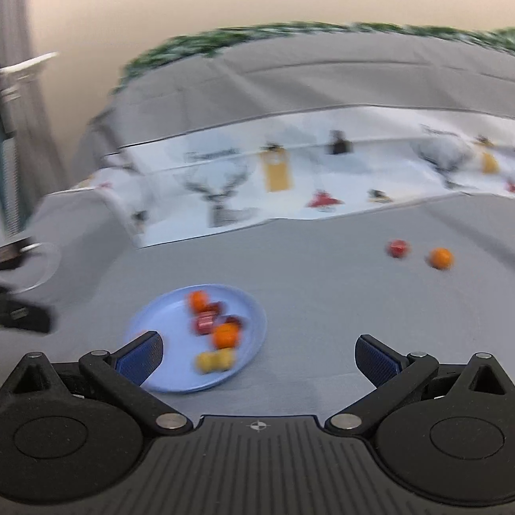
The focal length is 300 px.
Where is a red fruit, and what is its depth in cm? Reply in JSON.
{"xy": [397, 249], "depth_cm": 47.3}
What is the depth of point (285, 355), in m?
0.355
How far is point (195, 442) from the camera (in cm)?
5.1
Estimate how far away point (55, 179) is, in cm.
90.2
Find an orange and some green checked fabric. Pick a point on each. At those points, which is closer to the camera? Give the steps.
Orange: at (226, 335), depth ≈ 36.3 cm
Green checked fabric: at (166, 52), depth ≈ 66.2 cm
Compare the depths: 36.3 < 66.2
Closer to the camera: orange
